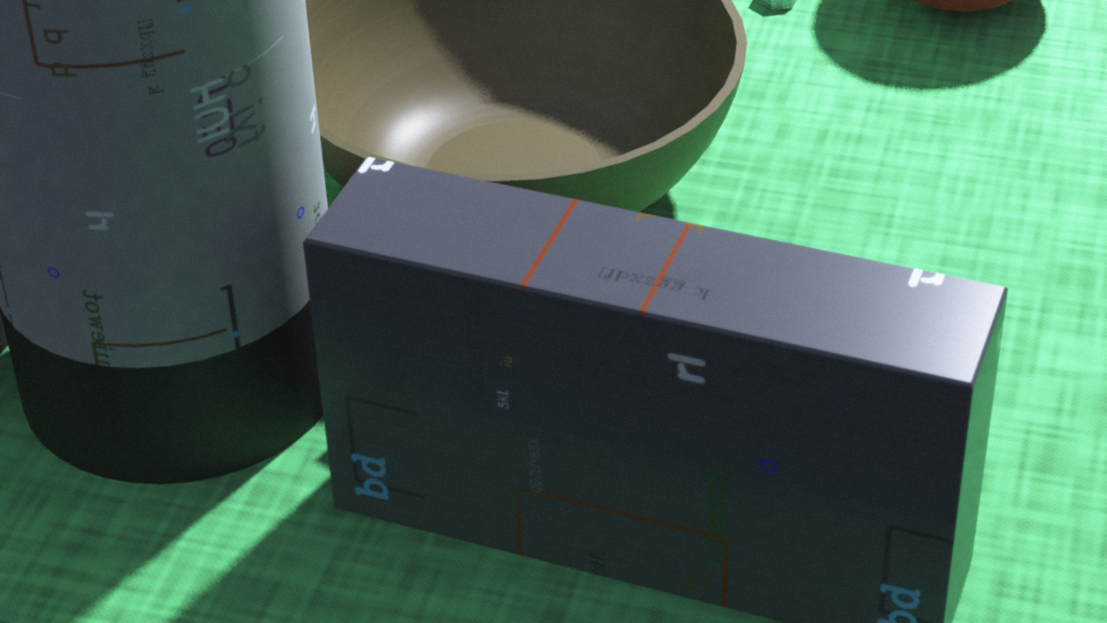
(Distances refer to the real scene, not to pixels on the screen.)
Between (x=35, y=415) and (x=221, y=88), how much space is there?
122 millimetres

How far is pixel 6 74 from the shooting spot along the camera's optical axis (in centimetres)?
50.8

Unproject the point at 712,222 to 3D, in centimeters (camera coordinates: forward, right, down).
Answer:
(66.4, 4.7, -2.6)

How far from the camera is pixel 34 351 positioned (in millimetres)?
568

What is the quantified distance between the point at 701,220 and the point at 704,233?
149 mm

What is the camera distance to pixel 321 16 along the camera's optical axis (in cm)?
67.8

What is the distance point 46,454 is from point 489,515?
0.410 ft

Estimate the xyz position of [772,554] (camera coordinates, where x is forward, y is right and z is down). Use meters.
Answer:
(0.526, 0.051, 0.057)

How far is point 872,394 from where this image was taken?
1.591ft

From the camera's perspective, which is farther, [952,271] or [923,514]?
[952,271]

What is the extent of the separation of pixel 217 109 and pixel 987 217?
252 millimetres

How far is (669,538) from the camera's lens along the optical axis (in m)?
0.535

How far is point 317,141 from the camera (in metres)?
0.566

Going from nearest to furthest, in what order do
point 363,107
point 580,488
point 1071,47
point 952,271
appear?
1. point 580,488
2. point 952,271
3. point 363,107
4. point 1071,47

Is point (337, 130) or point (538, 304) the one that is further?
point (337, 130)

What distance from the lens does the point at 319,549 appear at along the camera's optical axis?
1.846 ft

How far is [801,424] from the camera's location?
19.60 inches
